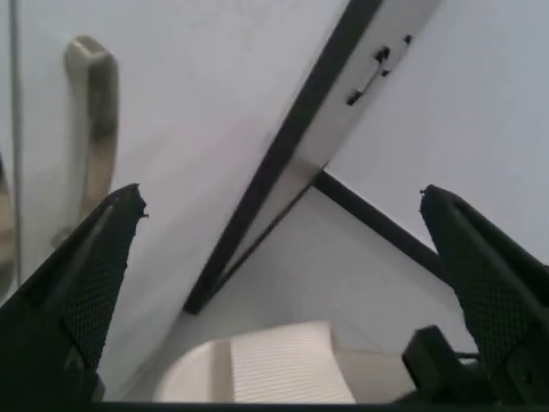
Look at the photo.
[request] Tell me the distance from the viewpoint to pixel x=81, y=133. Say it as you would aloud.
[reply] one hundred seventy-four millimetres
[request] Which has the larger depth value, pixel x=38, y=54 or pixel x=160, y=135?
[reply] pixel x=160, y=135
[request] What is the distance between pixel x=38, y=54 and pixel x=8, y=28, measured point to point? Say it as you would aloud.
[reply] fifteen millimetres
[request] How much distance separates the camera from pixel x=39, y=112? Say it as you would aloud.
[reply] one hundred forty-seven millimetres
